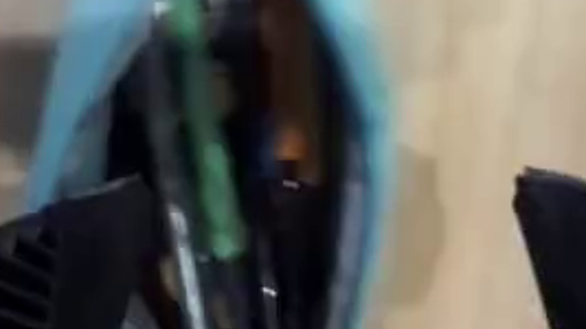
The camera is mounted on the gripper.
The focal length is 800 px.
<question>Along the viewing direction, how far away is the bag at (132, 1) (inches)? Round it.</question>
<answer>8</answer>
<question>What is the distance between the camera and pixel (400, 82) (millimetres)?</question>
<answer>319</answer>
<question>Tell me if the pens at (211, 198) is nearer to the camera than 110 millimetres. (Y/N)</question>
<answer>N</answer>
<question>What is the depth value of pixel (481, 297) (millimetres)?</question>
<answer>348</answer>
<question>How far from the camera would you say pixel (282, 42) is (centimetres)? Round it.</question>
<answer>26</answer>
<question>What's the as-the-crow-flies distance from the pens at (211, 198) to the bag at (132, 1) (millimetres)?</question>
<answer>89</answer>
